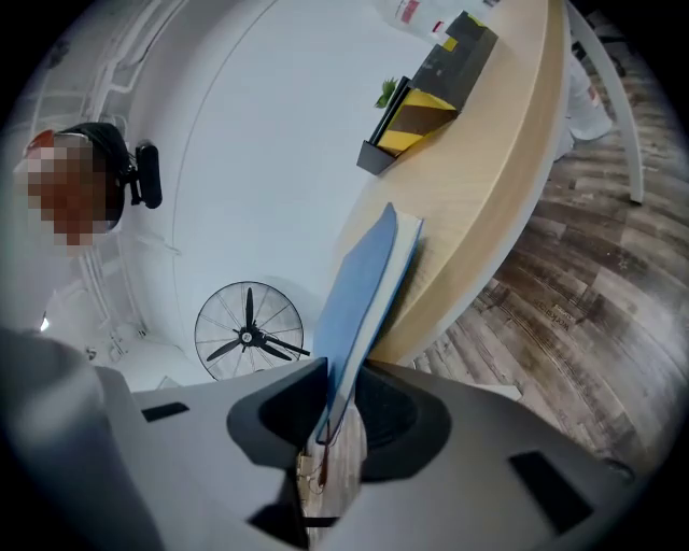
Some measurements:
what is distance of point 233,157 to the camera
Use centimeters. Close to 78.0 cm.
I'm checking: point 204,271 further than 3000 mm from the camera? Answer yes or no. No
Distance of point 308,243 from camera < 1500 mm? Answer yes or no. Yes
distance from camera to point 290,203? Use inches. I'd estimate 36.6 in.
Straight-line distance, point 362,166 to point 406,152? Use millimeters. Around 294 mm.
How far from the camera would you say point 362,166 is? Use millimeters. 467 mm.
